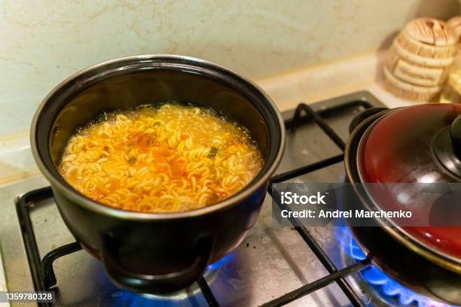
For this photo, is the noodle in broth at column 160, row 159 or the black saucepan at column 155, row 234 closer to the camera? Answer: the black saucepan
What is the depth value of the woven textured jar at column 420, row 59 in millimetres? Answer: approximately 751mm
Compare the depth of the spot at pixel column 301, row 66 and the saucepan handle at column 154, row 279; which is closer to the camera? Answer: the saucepan handle at column 154, row 279
